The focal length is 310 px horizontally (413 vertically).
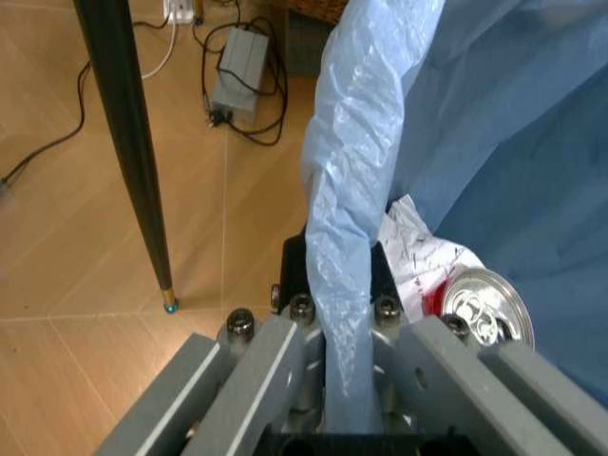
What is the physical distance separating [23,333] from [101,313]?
0.530 feet

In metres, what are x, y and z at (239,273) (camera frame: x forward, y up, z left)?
(0.818, -0.086, 0.170)

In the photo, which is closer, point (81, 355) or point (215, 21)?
point (81, 355)

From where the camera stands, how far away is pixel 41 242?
0.773m

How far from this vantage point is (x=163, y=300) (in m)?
0.766

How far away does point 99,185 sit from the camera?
842 millimetres

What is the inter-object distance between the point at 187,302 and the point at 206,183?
0.263 meters

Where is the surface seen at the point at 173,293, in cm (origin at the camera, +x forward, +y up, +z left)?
(71.5, -11.0, 30.3)

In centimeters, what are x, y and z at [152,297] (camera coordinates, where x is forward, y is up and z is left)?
(76.4, -12.7, 37.7)

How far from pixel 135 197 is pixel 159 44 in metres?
0.755

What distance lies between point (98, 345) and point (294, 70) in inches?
32.95

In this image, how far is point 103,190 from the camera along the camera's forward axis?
0.838m

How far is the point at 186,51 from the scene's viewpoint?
1036mm

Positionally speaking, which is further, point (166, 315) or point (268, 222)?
point (268, 222)

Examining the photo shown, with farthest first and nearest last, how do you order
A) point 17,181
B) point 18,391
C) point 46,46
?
point 46,46, point 17,181, point 18,391

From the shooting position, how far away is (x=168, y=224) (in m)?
0.833

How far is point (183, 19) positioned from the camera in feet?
3.493

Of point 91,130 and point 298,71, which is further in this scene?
point 298,71

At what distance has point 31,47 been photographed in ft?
3.140

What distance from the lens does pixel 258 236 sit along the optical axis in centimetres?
85.9

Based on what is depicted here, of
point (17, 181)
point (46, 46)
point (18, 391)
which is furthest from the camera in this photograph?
point (46, 46)

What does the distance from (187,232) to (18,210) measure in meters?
0.428

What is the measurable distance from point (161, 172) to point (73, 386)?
0.445 m
